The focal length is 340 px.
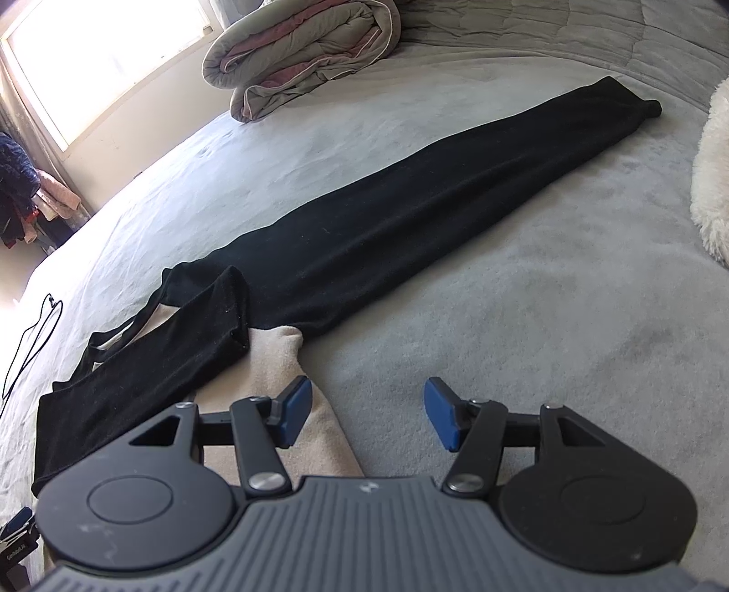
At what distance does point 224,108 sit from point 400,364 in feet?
7.68

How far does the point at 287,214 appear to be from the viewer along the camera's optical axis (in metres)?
0.30

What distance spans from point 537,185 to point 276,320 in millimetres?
206

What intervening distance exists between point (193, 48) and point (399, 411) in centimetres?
244.0

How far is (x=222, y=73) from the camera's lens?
24.23 inches

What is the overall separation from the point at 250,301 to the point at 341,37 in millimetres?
748

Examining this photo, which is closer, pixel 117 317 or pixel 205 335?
pixel 205 335

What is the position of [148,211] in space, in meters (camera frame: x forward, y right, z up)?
(0.594, -0.462, 0.194)

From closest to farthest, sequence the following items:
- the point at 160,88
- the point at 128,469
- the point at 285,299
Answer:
the point at 128,469 < the point at 285,299 < the point at 160,88

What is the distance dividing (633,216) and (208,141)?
951mm

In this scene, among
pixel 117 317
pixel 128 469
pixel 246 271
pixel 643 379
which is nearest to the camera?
pixel 128 469

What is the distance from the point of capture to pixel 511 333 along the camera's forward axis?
161mm

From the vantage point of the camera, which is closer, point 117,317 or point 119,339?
point 119,339

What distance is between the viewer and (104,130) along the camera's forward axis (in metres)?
1.57

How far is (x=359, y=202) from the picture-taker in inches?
10.70

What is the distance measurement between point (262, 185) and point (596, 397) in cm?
39.9

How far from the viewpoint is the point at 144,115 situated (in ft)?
5.42

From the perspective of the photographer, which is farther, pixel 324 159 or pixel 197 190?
pixel 197 190

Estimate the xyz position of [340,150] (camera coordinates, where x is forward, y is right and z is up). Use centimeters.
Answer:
(36.7, -3.0, 17.7)

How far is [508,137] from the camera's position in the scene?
25.4 centimetres

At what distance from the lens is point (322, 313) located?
0.690 feet

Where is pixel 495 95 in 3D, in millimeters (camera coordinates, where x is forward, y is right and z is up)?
(324, 152, 244)

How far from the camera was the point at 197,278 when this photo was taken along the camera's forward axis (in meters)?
0.29
